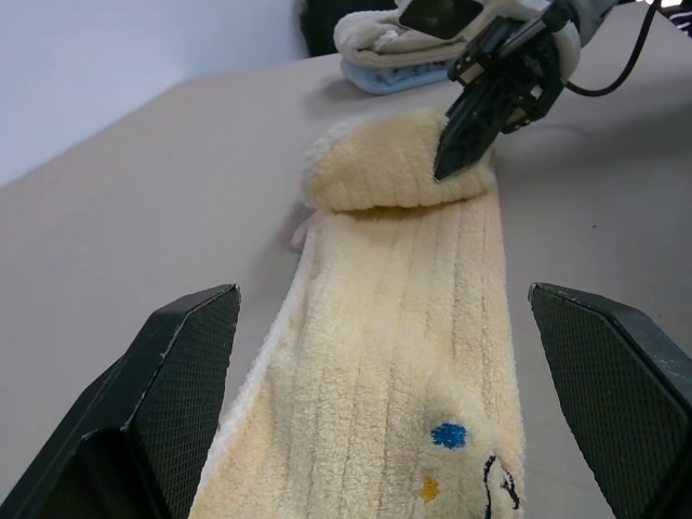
distance camera the point at column 387, row 199
Report lengths in metres. Number only.

0.250

Between the point at column 307, row 387 and the point at column 301, row 381, what's the distance in metres? Number only.

0.005

Hey, which is nearer the camera, the point at column 644, row 333 or the point at column 165, row 245?

point at column 644, row 333

Tell me which of the point at column 307, row 387 and the point at column 162, row 498 is more distant from the lens.

point at column 307, row 387

What is the distance between the camera and the point at column 301, row 381 in metres? Number only.

0.165

